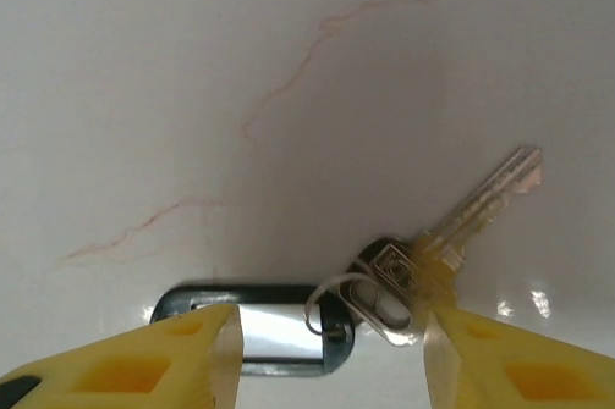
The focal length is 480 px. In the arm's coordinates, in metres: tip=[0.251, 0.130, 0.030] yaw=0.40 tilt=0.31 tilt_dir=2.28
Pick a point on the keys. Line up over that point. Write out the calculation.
Keys: at (361, 297)
Going straight down, the gripper lands at: (340, 297)
Error right in the picture ≈ 0.004 m
Error up in the picture ≈ -0.001 m
Picture right, in the arm's axes = (cos(yaw), sin(yaw)) = (cos(0.40), sin(0.40)) = (0.921, 0.389)
Picture up, in the arm's axes = (-sin(yaw), cos(yaw)) = (-0.389, 0.921)
Move = error right × picture right + error up × picture up = 0.004 × (0.921, 0.389) + (-0.001) × (-0.389, 0.921) = (0.004, 0.001) m
Goal = tip + move = (0.251, 0.130) + (0.004, 0.001) = (0.255, 0.131) m
Distance to move = √(0.004² + 0.001²) = 0.004 m
Lined up before the move (within 0.02 m)? 0.004 < 0.02, so yes
